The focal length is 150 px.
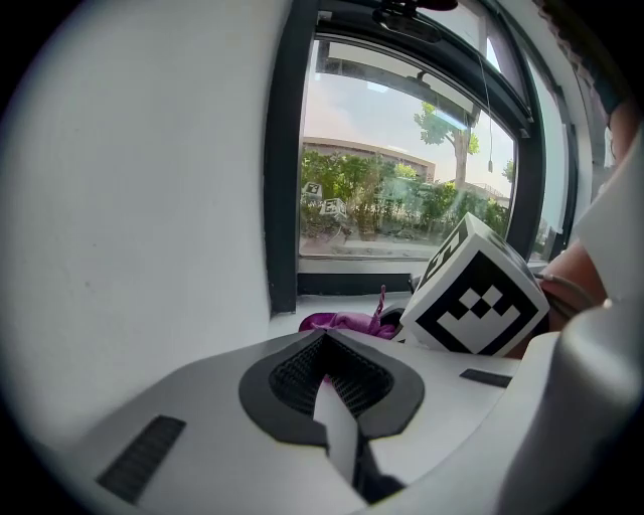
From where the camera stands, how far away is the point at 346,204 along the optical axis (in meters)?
0.340

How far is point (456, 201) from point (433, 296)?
1.617ft

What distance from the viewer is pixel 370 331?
15.4cm

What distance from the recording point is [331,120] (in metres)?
0.262

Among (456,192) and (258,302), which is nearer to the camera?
(258,302)

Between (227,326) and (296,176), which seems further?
(296,176)

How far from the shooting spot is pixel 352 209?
346 millimetres

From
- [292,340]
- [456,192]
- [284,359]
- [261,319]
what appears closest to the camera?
[284,359]

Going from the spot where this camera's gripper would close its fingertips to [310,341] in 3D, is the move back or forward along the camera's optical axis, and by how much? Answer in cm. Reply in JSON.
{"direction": "back", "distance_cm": 2.2}

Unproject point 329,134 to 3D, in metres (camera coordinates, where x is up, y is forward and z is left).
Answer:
(0.262, 0.275, -0.013)

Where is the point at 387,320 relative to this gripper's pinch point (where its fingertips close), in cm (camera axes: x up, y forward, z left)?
(-2.4, 5.6, -6.9)

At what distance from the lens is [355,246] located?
14.93 inches

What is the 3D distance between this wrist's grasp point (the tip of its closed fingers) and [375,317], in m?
0.071

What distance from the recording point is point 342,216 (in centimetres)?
35.0

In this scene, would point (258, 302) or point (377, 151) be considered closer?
point (258, 302)

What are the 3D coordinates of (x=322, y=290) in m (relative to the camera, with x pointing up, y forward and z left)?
(-0.068, 0.299, 0.002)

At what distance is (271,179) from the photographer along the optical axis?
17.3cm

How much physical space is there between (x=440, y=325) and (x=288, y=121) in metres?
0.242

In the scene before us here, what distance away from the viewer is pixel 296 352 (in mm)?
73

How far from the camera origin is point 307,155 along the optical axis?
0.286m

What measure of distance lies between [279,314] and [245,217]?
178 mm

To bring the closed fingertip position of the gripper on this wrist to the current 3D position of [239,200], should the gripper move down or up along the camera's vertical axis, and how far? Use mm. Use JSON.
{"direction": "up", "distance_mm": 102}

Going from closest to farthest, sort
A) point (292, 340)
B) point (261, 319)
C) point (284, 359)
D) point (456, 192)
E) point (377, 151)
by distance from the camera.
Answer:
1. point (284, 359)
2. point (292, 340)
3. point (261, 319)
4. point (377, 151)
5. point (456, 192)

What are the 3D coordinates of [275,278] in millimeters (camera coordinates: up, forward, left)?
(-34, 224, 74)

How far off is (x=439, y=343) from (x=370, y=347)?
0.039 metres

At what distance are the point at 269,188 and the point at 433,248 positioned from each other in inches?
18.48

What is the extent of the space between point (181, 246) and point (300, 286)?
0.791 ft
